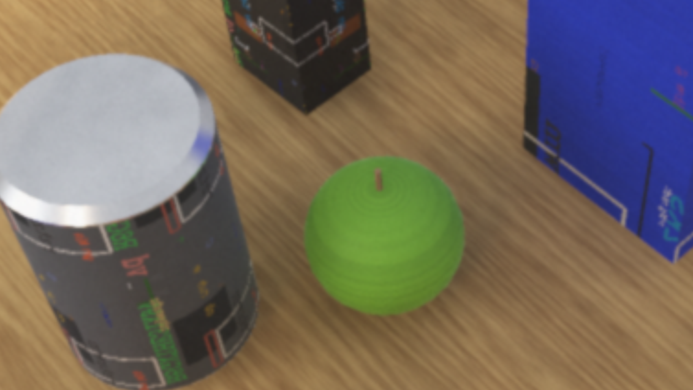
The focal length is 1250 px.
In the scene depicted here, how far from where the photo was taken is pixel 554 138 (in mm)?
512

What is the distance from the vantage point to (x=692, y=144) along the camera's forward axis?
1.435 ft

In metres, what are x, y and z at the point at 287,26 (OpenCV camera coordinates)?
(-0.024, -0.069, 0.520)

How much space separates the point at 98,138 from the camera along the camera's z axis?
411 millimetres

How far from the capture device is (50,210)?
39.6cm

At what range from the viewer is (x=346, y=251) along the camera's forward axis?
0.453m

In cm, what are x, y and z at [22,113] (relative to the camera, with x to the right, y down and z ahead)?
(-10.5, -2.7, 42.1)

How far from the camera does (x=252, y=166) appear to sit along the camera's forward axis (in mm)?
545

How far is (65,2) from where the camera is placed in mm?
621

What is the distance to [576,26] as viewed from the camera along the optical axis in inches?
17.92

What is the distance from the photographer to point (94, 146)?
1.342 feet
